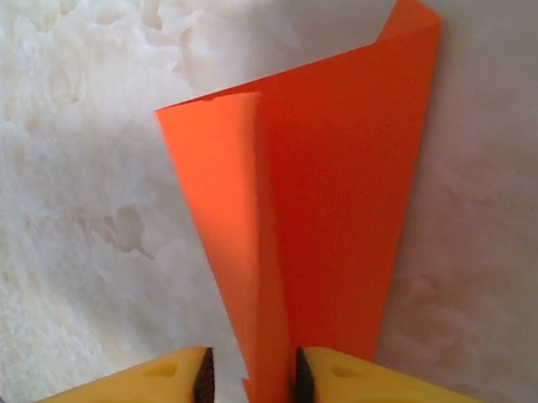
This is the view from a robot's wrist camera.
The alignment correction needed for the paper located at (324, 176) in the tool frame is 0.018 m to the right and 0.025 m up.
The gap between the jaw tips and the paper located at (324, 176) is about 0.050 m.
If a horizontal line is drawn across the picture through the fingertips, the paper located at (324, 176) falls above it.
